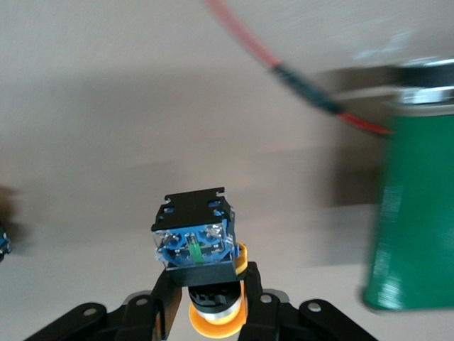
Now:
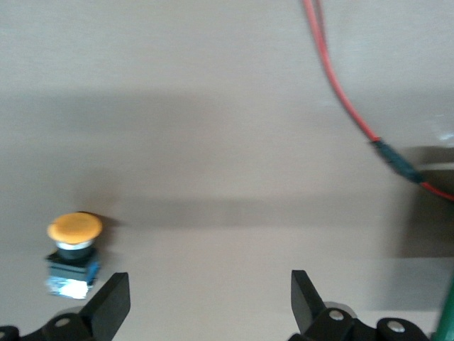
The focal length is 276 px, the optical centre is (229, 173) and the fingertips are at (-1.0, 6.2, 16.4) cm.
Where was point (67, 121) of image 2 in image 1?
out of view
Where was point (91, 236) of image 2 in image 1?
out of view
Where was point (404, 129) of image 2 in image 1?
[309, 49]
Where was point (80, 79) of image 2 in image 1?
out of view
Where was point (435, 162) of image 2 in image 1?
[357, 87]
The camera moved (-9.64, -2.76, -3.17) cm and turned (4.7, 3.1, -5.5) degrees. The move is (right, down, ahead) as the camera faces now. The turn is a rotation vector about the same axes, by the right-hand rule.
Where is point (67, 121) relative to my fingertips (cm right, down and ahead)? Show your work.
Same point in image 1: out of view, so can't triangulate
Estimated depth: about 22.7 cm
Right of the camera: about -13.5 cm
Down from the camera: about -4.3 cm
From the fingertips = (right, down, depth) - fingertips = (-13.5, -4.3, 22.7) - (-1.0, 6.2, 16.4) = (-12.5, -10.5, 6.3) cm
Is that point where the fingertips would close? no
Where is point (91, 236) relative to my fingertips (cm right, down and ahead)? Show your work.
Same point in image 1: out of view, so can't triangulate
Estimated depth: about 23.9 cm
Right of the camera = (x - centre x) * depth / focal length = (91 - 229) * 23.9 / 276 = -11.9 cm
Down from the camera = (y - centre y) * depth / focal length = (236 - 173) * 23.9 / 276 = 5.5 cm
From the fingertips = (right, down, depth) - fingertips = (-11.9, 5.5, 23.9) - (-1.0, 6.2, 16.4) = (-10.9, -0.7, 7.5) cm
Is that point where the fingertips would close? no
